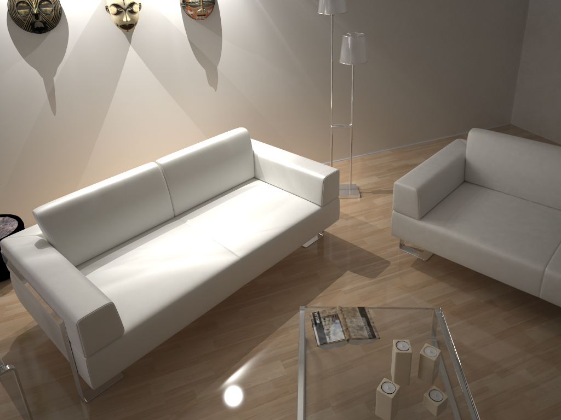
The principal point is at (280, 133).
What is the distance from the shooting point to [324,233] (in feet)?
11.3

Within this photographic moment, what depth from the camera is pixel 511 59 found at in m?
4.89

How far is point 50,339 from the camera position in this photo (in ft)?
8.54

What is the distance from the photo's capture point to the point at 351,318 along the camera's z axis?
2271mm

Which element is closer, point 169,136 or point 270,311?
point 270,311

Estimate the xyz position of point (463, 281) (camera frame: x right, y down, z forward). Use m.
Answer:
(1.11, 0.90, 2.91)

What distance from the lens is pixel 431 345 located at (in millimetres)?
2163

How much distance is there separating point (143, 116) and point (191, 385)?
202 cm

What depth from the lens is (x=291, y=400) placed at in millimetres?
2210

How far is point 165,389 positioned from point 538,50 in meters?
4.43

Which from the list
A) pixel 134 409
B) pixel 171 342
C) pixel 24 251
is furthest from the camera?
pixel 171 342

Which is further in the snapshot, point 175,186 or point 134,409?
point 175,186

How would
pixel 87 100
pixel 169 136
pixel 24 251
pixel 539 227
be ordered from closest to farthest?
pixel 24 251 < pixel 539 227 < pixel 87 100 < pixel 169 136

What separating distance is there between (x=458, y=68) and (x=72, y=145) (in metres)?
3.54

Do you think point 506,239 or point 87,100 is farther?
point 87,100

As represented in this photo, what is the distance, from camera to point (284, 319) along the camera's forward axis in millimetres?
2680

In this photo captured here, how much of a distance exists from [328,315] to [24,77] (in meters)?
2.54

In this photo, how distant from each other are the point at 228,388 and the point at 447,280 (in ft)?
4.77

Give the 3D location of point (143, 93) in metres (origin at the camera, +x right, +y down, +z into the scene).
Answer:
(-1.03, -0.30, 3.61)

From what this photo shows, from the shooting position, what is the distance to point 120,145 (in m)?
3.69

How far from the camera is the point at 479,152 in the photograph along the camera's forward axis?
10.4 feet

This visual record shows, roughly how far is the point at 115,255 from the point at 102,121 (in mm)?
1289

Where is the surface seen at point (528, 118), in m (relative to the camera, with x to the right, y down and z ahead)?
(2.58, -0.15, 4.97)
